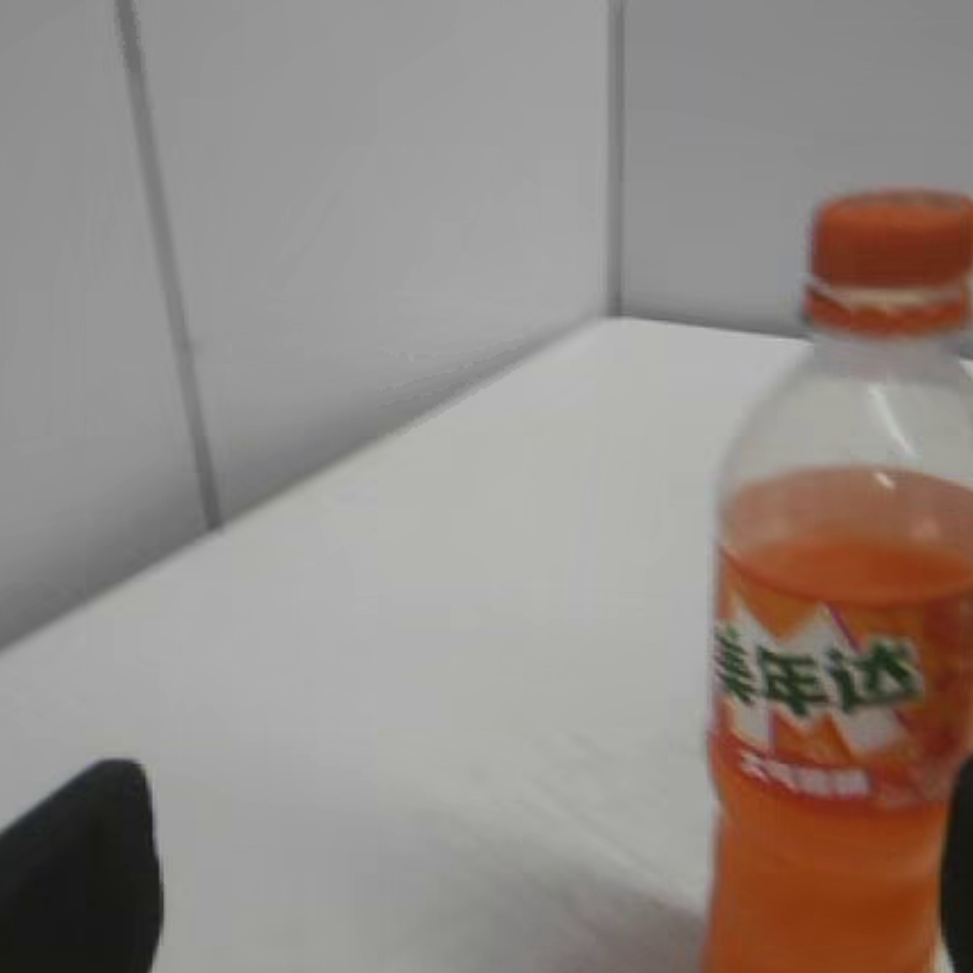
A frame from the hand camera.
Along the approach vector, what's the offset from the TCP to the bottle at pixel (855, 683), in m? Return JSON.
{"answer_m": 0.090}
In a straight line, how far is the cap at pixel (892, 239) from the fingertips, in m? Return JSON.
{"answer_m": 0.127}
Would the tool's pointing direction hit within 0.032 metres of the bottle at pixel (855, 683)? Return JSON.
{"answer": false}
